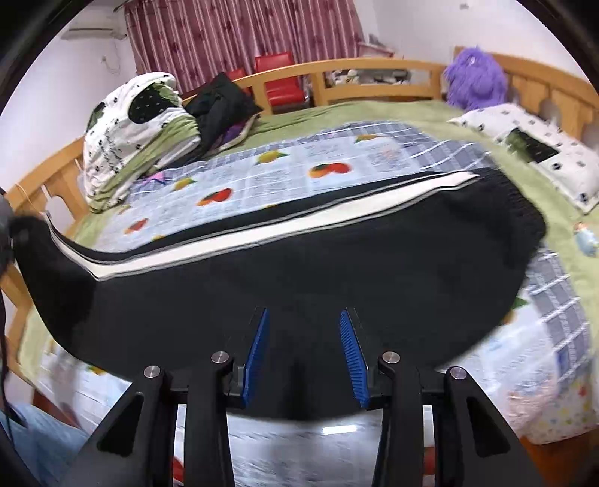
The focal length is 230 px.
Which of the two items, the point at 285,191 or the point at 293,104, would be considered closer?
the point at 285,191

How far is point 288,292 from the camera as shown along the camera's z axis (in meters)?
0.237

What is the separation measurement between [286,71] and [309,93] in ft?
2.926

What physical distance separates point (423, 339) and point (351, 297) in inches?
3.12

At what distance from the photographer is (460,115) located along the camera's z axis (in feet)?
2.351

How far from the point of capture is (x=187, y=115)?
639 millimetres

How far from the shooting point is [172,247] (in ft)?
1.123

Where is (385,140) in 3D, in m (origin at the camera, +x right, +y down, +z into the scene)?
(0.195, -0.274, 0.478)

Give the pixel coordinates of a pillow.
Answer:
(535, 150)

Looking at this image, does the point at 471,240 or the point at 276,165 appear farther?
the point at 276,165

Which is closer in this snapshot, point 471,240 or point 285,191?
point 471,240

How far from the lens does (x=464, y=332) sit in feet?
0.527

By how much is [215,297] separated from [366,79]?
207.4cm

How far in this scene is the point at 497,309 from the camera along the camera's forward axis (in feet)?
0.533

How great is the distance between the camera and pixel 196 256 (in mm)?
312

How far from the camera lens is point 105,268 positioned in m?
0.360

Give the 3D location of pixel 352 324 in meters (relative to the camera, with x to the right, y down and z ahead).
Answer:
(0.022, 0.032, 0.102)

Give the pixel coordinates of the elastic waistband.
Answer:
(520, 210)

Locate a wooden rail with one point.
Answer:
[374,71]

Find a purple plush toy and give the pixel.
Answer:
(476,79)

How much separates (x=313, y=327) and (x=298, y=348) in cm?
2.4
